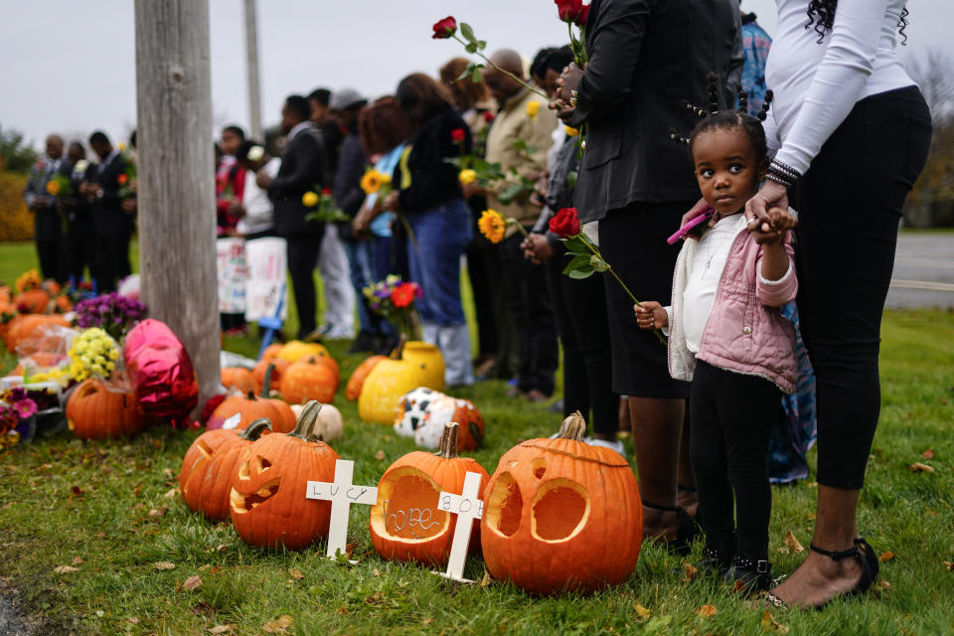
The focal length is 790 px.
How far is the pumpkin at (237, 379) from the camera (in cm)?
539.1
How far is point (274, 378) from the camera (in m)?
5.844
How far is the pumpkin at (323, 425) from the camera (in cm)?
456.2
